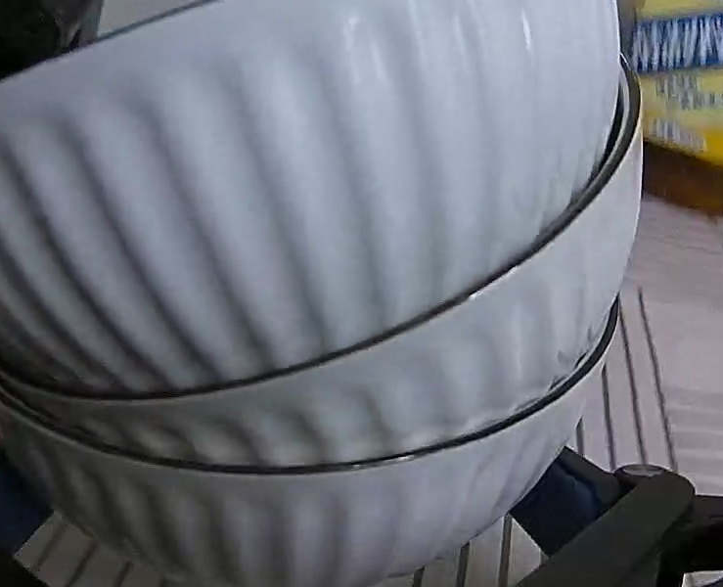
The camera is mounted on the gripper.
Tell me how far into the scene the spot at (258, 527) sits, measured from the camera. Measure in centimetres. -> about 8 centimetres
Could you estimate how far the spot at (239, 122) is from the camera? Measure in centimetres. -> about 6 centimetres
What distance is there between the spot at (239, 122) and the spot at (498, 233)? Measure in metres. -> about 0.03 metres
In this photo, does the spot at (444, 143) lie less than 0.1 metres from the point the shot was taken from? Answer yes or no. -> yes
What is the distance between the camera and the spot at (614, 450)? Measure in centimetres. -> about 21 centimetres
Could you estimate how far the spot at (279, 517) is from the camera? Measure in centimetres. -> about 8 centimetres
